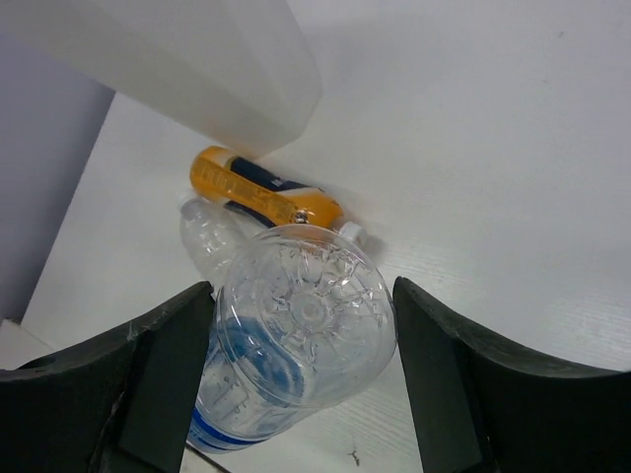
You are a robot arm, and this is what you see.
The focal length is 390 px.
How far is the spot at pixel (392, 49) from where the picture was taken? Approx. 44.3 centimetres
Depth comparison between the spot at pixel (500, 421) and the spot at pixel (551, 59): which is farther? The spot at pixel (551, 59)
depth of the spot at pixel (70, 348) Approx. 8.3 centimetres
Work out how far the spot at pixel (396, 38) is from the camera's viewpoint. Approx. 44.5 centimetres
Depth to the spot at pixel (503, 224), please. Approx. 34.2 centimetres
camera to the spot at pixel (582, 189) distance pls Approx. 32.4 centimetres
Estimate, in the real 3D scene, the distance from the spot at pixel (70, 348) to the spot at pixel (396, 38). Approx. 46.5 centimetres
